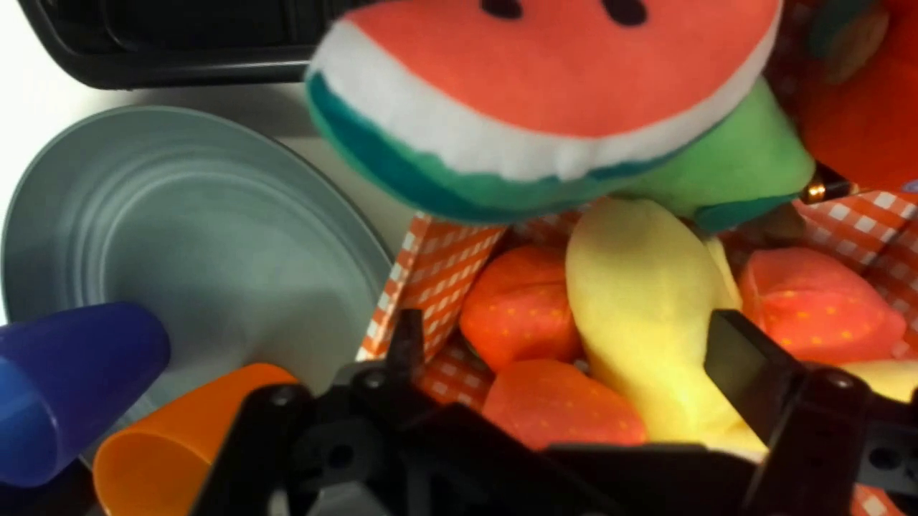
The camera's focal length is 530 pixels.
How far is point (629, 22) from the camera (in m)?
0.081
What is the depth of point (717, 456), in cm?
9.4
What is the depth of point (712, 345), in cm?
15.4
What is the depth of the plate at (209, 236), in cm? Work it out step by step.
Actual size ~ 15.2 cm
Opposite edges: (64, 130), (270, 362)
Size in pixels = sqrt((270 - 64)**2 + (362 - 130)**2) = 310 px
Depth = focal length * actual size / size in pixels = 530 * 15.2 / 310 = 26.0 cm
